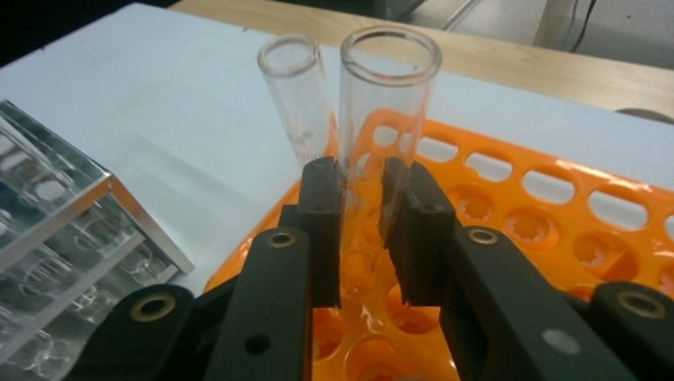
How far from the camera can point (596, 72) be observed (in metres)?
0.280

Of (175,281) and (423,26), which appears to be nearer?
(175,281)

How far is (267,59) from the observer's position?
82mm

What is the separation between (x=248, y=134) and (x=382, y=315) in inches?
7.03

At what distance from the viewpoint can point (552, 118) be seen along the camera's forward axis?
0.730ft

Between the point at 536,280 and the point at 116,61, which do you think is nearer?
the point at 536,280

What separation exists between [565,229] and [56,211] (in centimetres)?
17.4

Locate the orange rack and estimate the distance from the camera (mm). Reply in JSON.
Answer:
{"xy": [558, 208], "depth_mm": 122}

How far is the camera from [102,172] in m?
0.127

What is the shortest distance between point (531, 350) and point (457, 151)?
11.6cm

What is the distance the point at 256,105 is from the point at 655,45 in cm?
183.5

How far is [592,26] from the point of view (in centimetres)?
153.3

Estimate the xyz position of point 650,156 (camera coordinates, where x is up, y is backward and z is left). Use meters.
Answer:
(0.019, -0.194, -0.178)

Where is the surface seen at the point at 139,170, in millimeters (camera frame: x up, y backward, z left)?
(13, -235, 135)

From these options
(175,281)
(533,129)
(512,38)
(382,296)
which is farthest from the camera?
(512,38)

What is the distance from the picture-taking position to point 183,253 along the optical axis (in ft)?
0.612

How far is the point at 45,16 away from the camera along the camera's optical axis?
531mm

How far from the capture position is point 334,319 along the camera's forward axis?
108mm
